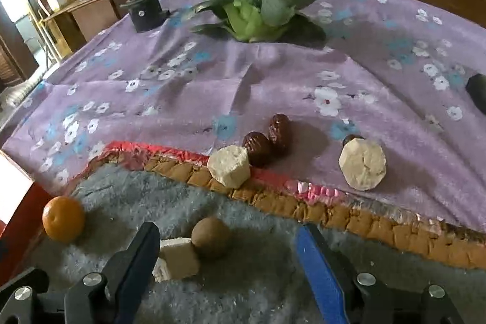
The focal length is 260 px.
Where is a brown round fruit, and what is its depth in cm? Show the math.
Position in the image: (212, 235)
Opposite edges: (200, 255), (221, 220)
Size in pixels = √((221 - 200)² + (255 - 220)²) = 41 px
Actual size ≈ 2.1 cm
Distance = focal length · actual size / size in pixels = 260 · 2.1 / 41 = 13.3 cm
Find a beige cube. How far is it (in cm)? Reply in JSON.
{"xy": [177, 262], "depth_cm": 12.0}
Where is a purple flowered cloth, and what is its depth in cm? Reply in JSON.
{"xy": [390, 73], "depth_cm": 20.6}
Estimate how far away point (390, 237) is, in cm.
11.5
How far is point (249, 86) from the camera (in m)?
0.222
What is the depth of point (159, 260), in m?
0.119
